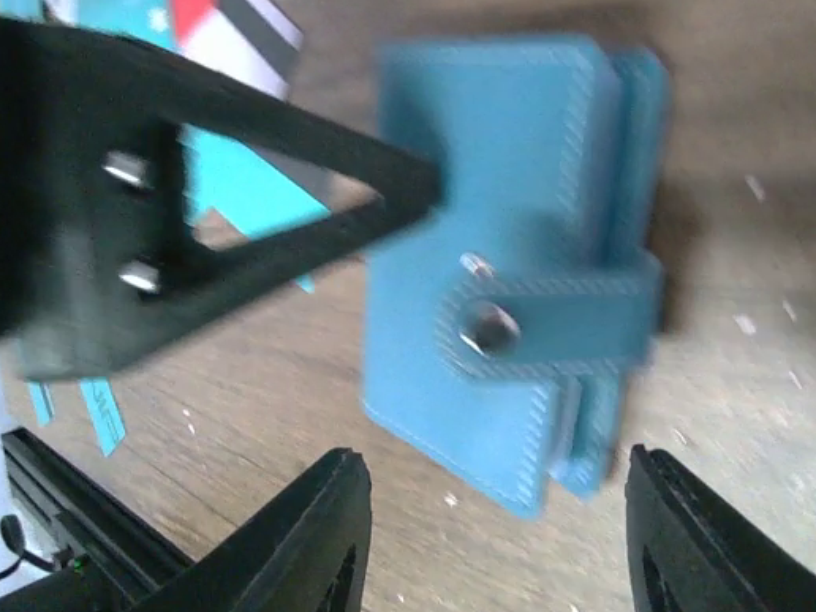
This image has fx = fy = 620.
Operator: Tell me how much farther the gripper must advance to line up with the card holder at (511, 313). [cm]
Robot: 3.0
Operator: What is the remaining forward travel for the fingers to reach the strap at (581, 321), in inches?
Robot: 1.3
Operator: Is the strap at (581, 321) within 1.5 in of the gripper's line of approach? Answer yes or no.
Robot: Yes
